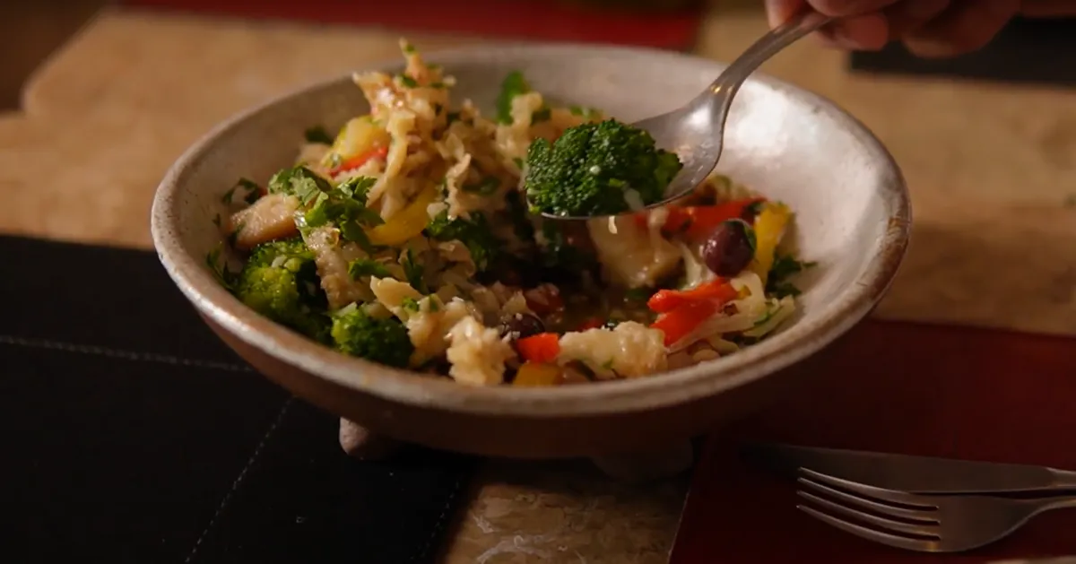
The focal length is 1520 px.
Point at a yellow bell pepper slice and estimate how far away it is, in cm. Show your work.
Pixel: (768, 236)
Opposite edges: (762, 284), (776, 203)
Apparent span = √((776 - 762)² + (284 - 203)²) = 82 px
Physical span ≈ 2.5 cm
Depth = focal length · physical span / apparent span = 1520 · 2.5 / 82 = 46.3 cm
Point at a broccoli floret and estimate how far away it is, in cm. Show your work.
Pixel: (597, 170)
Opposite edges: (525, 178), (679, 160)
Apparent span = √((679 - 525)² + (178 - 160)²) = 155 px
Physical span ≈ 4.6 cm
Depth = focal length · physical span / apparent span = 1520 · 4.6 / 155 = 45.1 cm
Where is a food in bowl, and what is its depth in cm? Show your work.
Pixel: (484, 256)
Opposite edges: (226, 200), (794, 286)
Apparent span = √((794 - 226)² + (286 - 200)²) = 574 px
Physical span ≈ 17.0 cm
Depth = focal length · physical span / apparent span = 1520 · 17.0 / 574 = 45.0 cm
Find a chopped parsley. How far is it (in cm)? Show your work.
Pixel: (345, 210)
Opposite edges: (313, 195), (378, 224)
Apparent span = √((378 - 313)² + (224 - 195)²) = 71 px
Physical span ≈ 2.1 cm
Depth = focal length · physical span / apparent span = 1520 · 2.1 / 71 = 45.0 cm
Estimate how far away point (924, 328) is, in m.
0.489
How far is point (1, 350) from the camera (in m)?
0.484
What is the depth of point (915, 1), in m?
0.501
